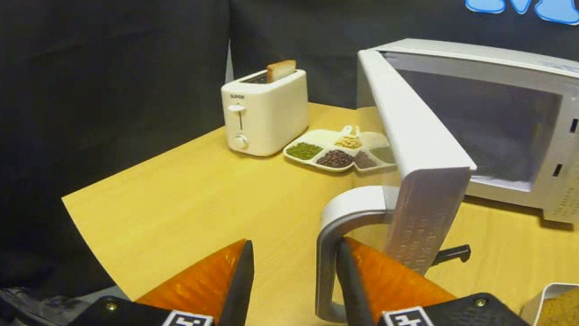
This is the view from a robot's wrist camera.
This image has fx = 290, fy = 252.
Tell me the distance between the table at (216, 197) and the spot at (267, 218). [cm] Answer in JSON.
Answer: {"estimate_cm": 11.0}
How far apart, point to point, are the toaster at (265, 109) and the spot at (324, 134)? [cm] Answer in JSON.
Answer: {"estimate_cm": 18.5}
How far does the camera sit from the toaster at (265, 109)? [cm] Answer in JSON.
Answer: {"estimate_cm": 53.6}
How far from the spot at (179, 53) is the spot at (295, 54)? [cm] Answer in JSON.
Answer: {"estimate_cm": 38.7}
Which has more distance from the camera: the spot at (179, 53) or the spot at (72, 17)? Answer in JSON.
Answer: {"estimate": "spot at (179, 53)"}
